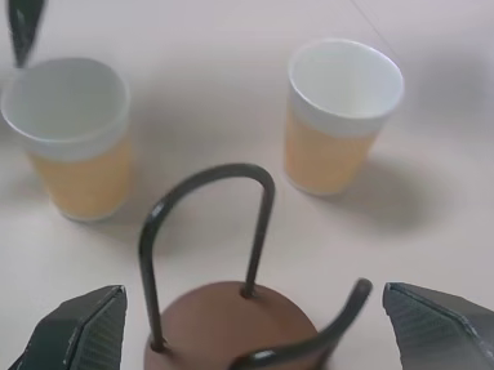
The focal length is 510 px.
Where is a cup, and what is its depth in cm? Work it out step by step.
Pixel: (345, 85)
Opposite edges: (340, 191), (348, 40)
Size in the image = sqrt((348 - 340)^2 + (191 - 40)^2) = 151 px
Physical size ≈ 9.8 cm
Depth = focal length * physical size / size in the image = 510 * 9.8 / 151 = 33.1 cm
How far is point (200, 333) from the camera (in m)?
0.300
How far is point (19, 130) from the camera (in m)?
0.277
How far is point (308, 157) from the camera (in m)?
0.331
